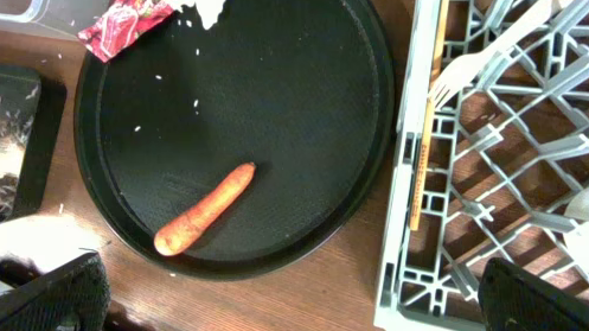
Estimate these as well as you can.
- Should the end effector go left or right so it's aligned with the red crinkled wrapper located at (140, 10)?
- Left, I think.
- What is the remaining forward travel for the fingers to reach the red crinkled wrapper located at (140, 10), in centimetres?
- Still 37.7 cm.
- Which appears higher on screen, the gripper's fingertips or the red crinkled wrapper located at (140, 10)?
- In the picture, the red crinkled wrapper located at (140, 10) appears higher than the gripper's fingertips.
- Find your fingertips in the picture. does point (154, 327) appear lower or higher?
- Point (154, 327) is lower in the picture.
